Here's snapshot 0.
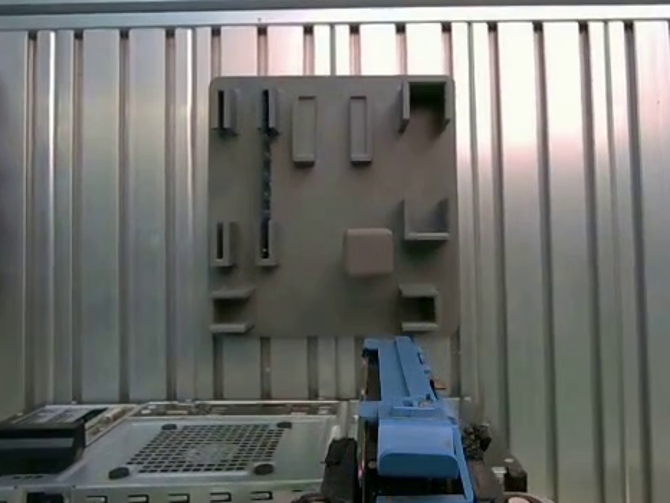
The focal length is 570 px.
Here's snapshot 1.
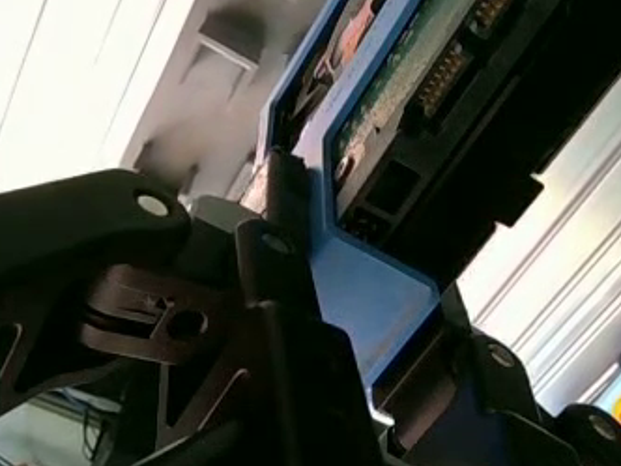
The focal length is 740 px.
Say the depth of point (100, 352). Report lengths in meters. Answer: 0.105 meters
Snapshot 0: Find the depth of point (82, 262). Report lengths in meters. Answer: 0.491 meters
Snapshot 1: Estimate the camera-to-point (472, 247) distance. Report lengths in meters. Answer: 0.133 meters
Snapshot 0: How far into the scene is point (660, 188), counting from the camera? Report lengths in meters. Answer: 0.464 meters
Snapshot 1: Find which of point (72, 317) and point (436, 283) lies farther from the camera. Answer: Point (436, 283)
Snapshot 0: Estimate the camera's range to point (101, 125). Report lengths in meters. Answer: 0.490 meters
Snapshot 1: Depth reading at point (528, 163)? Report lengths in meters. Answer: 0.126 meters
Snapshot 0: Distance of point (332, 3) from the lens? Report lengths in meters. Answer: 0.480 meters
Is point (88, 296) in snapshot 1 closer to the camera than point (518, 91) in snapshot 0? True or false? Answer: True
